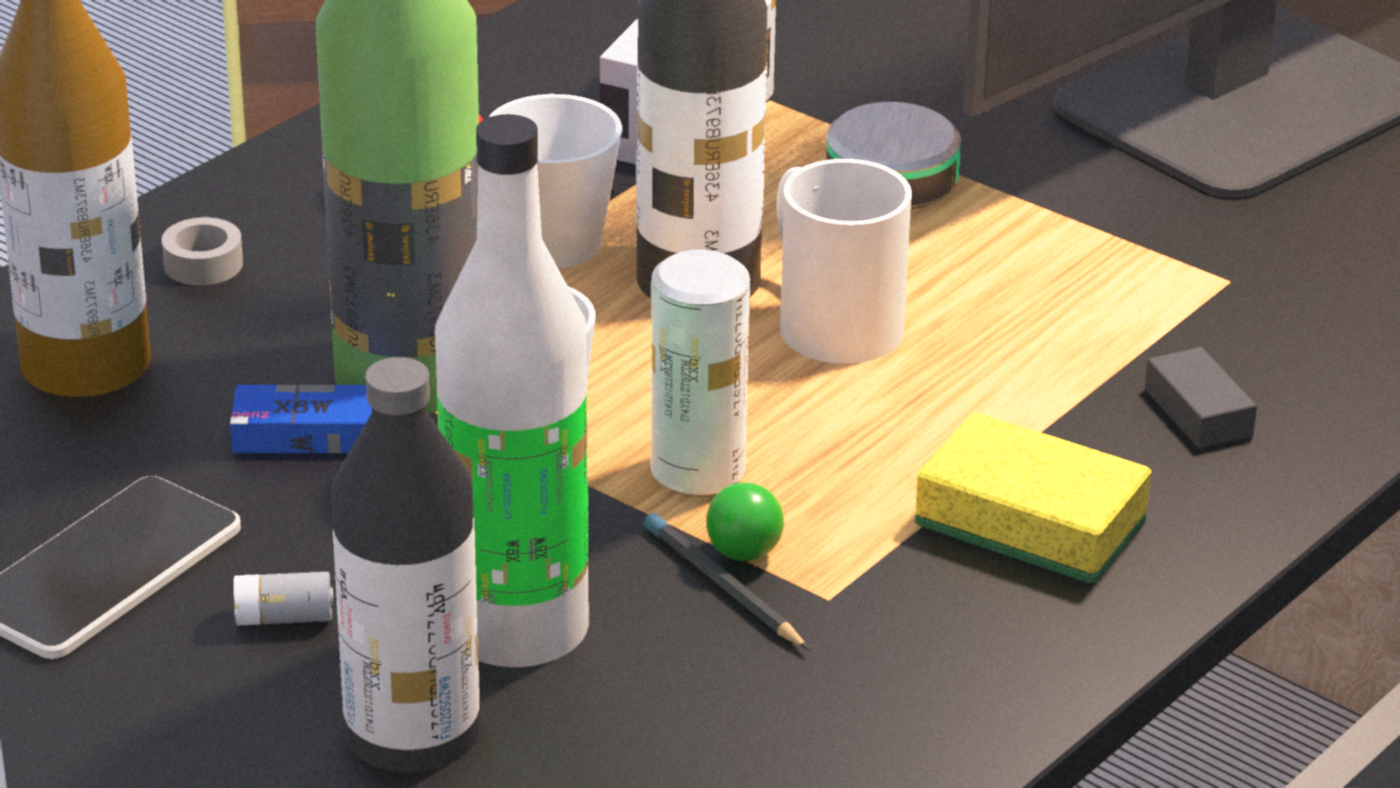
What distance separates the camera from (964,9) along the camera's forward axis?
97.18 inches

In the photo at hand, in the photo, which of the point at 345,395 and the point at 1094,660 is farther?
the point at 345,395

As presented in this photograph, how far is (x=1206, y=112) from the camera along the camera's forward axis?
7.651 feet

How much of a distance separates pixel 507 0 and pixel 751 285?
1.317 m

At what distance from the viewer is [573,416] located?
178.7cm

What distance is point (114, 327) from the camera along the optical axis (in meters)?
2.042

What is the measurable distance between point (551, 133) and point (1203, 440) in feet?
1.501

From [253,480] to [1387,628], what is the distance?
148.3 centimetres

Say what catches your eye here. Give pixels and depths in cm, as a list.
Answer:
- phone (108, 564): 191.1 cm
- box (298, 418): 200.5 cm

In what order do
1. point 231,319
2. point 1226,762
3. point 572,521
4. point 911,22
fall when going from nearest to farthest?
point 572,521 → point 231,319 → point 911,22 → point 1226,762

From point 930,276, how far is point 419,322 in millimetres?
344

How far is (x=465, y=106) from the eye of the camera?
6.424 feet

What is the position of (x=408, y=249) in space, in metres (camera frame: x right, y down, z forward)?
(-0.163, -0.081, 1.984)

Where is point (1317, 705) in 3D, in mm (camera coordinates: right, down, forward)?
(567, 286, 3261)

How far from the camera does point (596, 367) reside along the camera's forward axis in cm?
209.0

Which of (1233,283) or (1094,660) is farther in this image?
(1233,283)

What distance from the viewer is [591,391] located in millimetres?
2069

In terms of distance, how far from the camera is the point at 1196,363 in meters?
2.062
